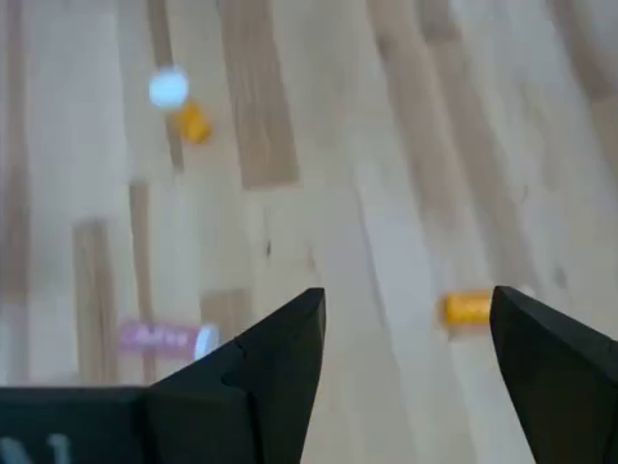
Question: If a scanner moves across this frame right to left, which of the orange bottle at (468,307) or the pink bottle at (166,338) gets scanned earlier?
Answer: the orange bottle

Question: If someone said the camera shows the pink bottle at (166,338) on the gripper's right, would you disagree or agree?
Answer: disagree

